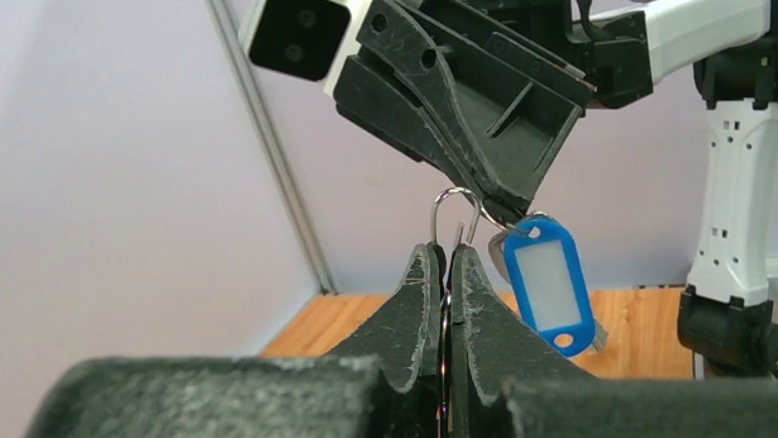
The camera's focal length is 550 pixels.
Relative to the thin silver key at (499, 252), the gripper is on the left.
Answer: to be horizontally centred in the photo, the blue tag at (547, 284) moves left.
